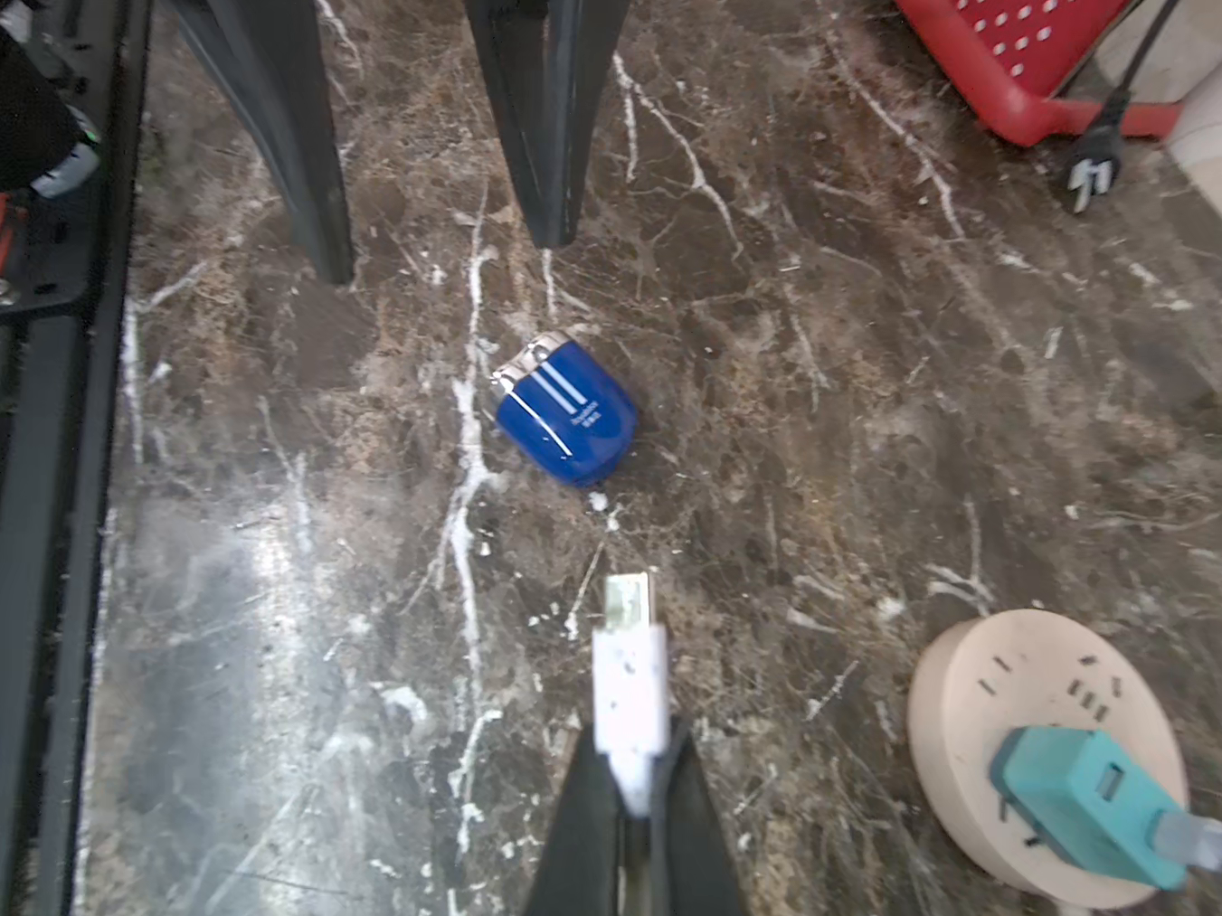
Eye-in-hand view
What gripper opening do I need for the white plug?

1.0 centimeters

